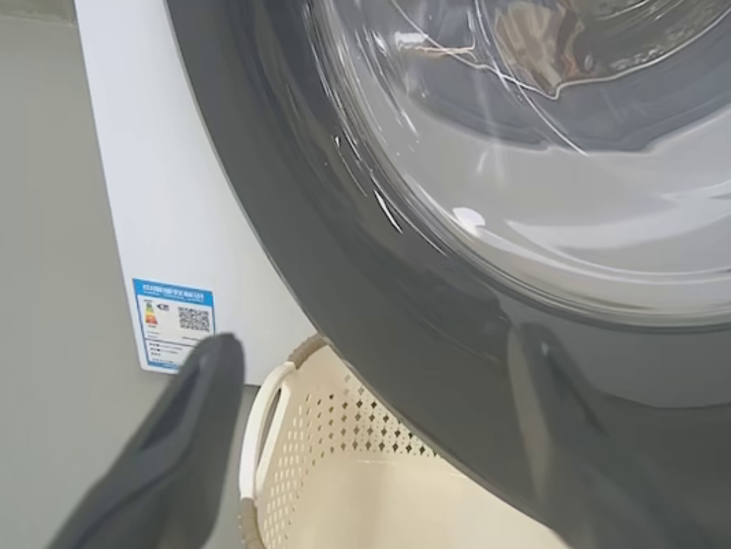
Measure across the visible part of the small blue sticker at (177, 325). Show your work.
True size ≈ 6.6 cm
Edge pixels: (138, 325), (214, 325)
Apparent size = 214 - 138 = 76 px
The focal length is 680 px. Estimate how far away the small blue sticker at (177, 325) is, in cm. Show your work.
Depth = focal length · true size / apparent size = 680 · 6.6 / 76 = 59.1 cm
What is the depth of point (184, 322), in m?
0.559
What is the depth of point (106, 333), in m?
0.649
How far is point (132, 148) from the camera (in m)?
0.456
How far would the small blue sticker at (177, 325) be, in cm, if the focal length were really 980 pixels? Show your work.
Depth = focal length · true size / apparent size = 980 · 6.6 / 76 = 85.1 cm
